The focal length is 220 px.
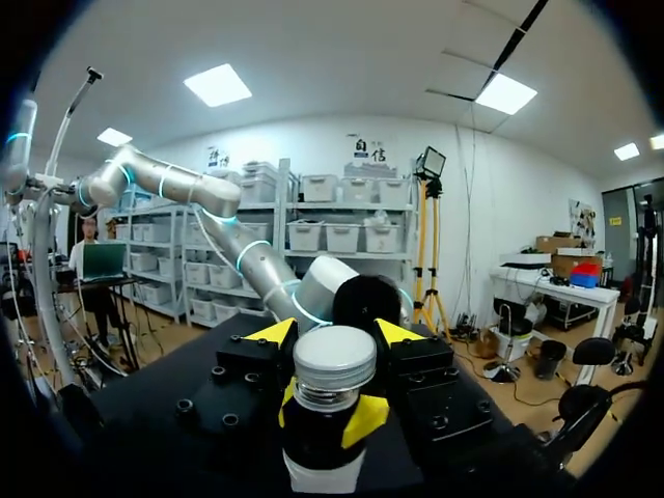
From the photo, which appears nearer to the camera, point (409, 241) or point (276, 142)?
point (409, 241)

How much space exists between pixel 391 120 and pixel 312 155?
100.3cm

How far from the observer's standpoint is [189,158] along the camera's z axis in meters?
2.420

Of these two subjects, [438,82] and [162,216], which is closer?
[438,82]

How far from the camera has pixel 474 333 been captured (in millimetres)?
2002

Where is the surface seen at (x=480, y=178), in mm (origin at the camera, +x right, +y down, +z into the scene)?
(1655, -805, 2053)

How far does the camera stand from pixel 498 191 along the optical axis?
202.7 centimetres

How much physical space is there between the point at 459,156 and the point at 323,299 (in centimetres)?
250.4

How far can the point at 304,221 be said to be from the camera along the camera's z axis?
1.835 metres

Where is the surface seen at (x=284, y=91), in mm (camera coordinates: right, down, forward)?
(-546, -1604, 1775)

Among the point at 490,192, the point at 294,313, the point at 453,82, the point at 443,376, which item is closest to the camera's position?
the point at 443,376

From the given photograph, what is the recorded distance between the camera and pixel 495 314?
6.811 ft

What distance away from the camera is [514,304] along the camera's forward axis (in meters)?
1.064

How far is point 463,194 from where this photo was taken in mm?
2082

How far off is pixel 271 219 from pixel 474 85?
7.914 feet

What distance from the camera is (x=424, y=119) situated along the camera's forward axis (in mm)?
2119

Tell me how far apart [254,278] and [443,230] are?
6.988ft

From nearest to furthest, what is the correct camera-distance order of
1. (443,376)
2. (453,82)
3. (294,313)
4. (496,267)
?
(443,376) → (294,313) → (453,82) → (496,267)

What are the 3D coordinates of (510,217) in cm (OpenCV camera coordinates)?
(208.4, -37.4, 201.3)

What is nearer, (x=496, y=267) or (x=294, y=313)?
(x=294, y=313)

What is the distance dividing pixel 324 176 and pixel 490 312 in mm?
2400

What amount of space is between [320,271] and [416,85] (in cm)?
213.6

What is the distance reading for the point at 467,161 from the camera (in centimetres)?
206.8
